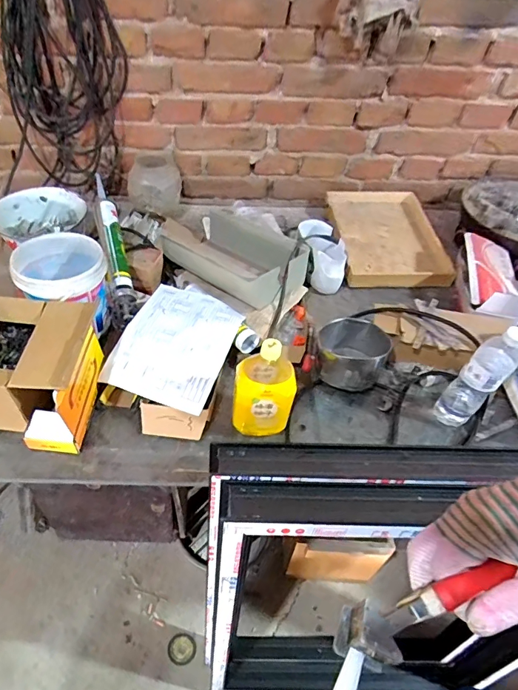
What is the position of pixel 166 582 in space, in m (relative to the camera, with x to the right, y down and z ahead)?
(-0.315, 0.811, 1.340)

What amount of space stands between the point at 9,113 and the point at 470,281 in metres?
1.27

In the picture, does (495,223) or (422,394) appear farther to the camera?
(495,223)

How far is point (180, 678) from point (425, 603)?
118.1 cm

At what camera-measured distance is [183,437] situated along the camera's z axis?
29.90 inches

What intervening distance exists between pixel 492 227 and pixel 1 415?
122.8cm

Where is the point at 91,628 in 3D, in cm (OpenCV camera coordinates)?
(-50.9, 86.5, 115.6)

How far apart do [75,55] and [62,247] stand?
0.52 m

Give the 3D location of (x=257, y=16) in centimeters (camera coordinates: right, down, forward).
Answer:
(-1.5, -75.4, 113.1)

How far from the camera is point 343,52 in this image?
119.0 centimetres

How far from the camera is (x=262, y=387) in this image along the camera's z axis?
0.68m

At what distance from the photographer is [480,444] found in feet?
2.69

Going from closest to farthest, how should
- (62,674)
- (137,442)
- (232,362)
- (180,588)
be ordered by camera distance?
(137,442) → (232,362) → (62,674) → (180,588)

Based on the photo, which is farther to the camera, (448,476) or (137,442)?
(137,442)

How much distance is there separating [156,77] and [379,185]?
2.302 feet

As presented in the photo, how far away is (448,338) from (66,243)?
2.614 ft

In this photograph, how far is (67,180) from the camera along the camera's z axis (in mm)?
1287

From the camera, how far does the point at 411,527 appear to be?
0.58m

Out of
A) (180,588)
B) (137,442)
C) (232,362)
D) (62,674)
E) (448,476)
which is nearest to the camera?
(448,476)

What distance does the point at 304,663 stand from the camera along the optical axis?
3.727 ft

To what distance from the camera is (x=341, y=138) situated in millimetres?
1326

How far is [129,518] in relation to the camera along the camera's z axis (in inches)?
44.08

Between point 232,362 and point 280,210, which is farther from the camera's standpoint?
point 280,210
